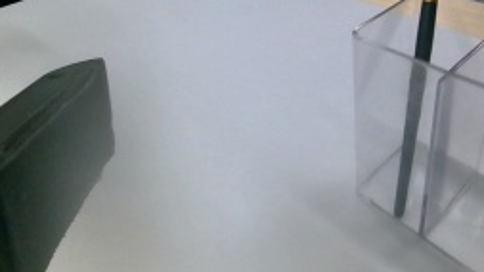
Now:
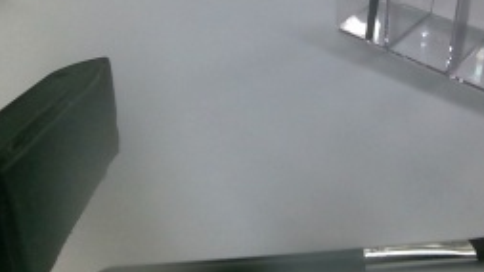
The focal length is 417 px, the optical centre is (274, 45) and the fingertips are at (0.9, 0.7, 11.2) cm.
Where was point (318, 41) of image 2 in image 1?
[332, 210]
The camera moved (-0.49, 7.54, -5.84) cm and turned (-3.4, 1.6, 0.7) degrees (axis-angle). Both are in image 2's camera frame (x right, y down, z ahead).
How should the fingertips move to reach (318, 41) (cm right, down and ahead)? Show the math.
Match in image 1: (332, 210)
Lens distortion: small
With the camera's turn undone = (332, 210) rotated by (3.4, -1.6, -0.7) degrees = (321, 181)
Parallax in y = 181 - 41 = 140 px
Pixels from centre = 181 - 45 = 136 px
Depth = (focal length · move down - pixels from centre · move ahead) / parallax = (417 · 7.54 - 136 · (-5.84)) / 140 = (3144.18 - (-794.24)) / 140 = 3938.42 / 140 = 28.1 cm
Right of the camera = (x - centre x) · depth / focal length = (318 - 274) · 28.1 / 417 = 3.0 cm
Down from the camera = (y - centre y) · depth / focal length = (41 - 45) · 28.1 / 417 = -0.3 cm
Offset = (right, down, depth) - fingertips = (3.0, -0.3, 28.1) - (0.9, 0.7, 11.2) = (2.1, -1.0, 16.9) cm
Between the fingers? no
